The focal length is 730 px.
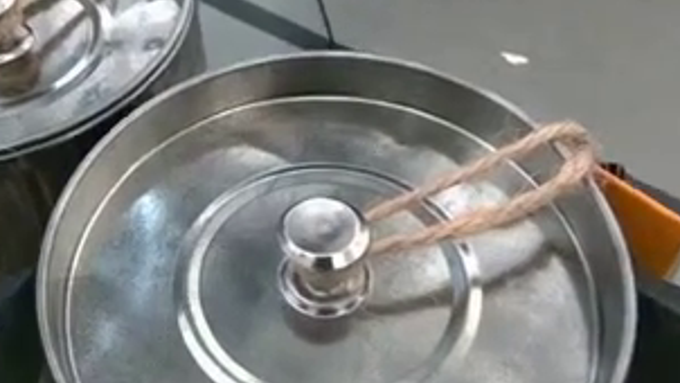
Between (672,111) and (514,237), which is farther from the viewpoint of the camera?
(672,111)

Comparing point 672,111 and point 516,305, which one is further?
point 672,111

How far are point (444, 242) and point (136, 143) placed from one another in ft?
0.166

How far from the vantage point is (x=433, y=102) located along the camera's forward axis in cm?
12.5

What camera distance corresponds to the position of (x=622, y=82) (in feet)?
5.628

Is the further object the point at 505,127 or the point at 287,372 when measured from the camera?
the point at 505,127

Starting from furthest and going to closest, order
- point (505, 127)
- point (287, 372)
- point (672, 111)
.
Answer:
point (672, 111) → point (505, 127) → point (287, 372)

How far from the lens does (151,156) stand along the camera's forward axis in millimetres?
118

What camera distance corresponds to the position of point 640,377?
0.099 metres

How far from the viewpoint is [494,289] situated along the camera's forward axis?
10.7 centimetres

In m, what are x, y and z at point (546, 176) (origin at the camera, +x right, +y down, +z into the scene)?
(0.031, -0.002, 0.115)

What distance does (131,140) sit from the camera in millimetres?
114

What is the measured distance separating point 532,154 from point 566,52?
5.758 feet

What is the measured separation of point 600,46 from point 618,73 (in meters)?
0.094

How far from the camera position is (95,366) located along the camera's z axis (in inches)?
3.79

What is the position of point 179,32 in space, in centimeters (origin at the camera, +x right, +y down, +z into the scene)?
(-2.9, -2.9, 13.0)

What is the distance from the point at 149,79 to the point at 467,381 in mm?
70

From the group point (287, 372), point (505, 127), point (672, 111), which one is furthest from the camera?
point (672, 111)

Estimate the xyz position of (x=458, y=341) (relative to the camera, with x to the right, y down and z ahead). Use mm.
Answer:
(16, 20, 103)

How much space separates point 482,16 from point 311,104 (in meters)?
1.806

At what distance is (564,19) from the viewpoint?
6.075ft

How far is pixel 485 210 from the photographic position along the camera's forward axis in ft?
0.365
